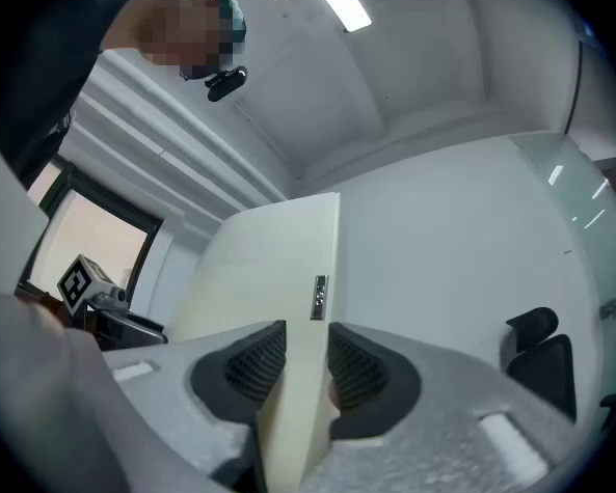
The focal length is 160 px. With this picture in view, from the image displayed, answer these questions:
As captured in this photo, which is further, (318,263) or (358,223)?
(358,223)

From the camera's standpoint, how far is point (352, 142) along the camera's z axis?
84.46 inches

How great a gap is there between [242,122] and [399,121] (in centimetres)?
226.5

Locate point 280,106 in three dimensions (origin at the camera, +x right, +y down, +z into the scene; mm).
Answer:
(-348, -1908, 1683)

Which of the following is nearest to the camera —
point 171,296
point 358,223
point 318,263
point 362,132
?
point 318,263

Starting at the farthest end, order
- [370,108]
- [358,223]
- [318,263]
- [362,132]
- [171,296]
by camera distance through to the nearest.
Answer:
[362,132]
[370,108]
[358,223]
[171,296]
[318,263]

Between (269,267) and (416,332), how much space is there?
1024 millimetres

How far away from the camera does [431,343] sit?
26.58 inches

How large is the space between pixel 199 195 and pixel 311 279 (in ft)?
4.794

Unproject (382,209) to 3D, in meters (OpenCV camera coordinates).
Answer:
(0.662, -0.329, 1.297)

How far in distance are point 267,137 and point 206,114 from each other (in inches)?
38.08

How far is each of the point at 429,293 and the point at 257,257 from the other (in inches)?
42.06

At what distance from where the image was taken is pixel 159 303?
0.756 metres

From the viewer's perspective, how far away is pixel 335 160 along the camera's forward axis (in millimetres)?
2138

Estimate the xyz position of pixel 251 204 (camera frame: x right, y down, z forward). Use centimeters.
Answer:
(-47.7, -35.6, 126.4)

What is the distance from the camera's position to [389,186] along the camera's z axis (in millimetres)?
1370

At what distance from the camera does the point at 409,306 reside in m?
0.847

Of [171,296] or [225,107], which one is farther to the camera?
[225,107]

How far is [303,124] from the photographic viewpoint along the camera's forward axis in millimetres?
1928

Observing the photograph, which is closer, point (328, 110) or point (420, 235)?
point (420, 235)

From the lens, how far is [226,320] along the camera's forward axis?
0.135 meters

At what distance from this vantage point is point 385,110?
5.780ft

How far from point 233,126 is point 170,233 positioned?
1597 millimetres
